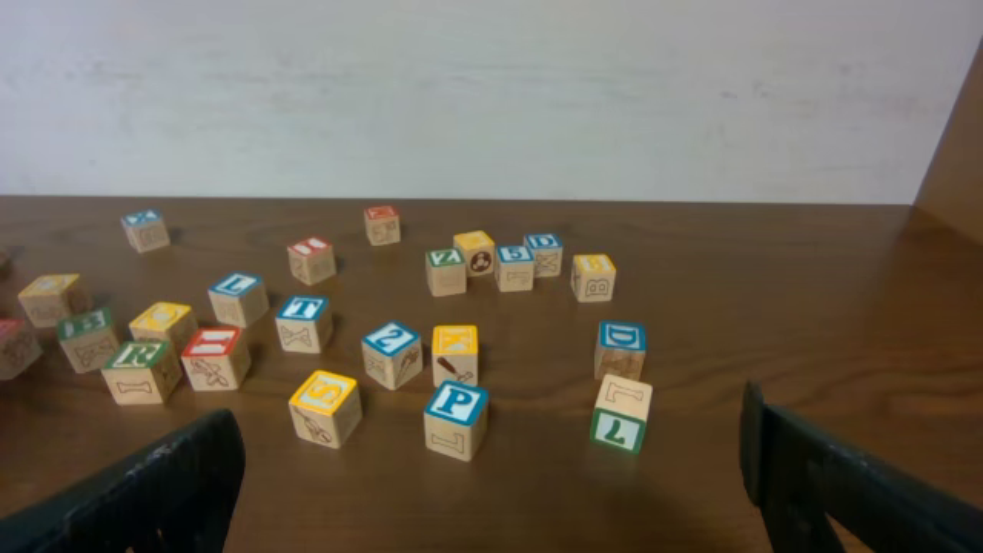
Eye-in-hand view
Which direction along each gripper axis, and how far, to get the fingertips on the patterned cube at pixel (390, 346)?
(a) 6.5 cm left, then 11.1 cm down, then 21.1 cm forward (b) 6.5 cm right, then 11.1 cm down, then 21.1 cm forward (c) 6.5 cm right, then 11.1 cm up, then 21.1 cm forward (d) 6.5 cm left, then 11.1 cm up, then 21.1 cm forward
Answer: (a)
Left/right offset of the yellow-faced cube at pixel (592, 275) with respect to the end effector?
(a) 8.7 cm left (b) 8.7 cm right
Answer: (b)
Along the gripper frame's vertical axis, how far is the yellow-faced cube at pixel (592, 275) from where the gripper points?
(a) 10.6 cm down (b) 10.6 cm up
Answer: (a)
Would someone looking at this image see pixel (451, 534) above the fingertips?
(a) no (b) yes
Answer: (a)
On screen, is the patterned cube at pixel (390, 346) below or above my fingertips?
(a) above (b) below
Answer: (a)
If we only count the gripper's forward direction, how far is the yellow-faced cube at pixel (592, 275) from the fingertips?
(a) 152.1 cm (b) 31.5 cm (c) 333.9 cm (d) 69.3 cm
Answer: (b)
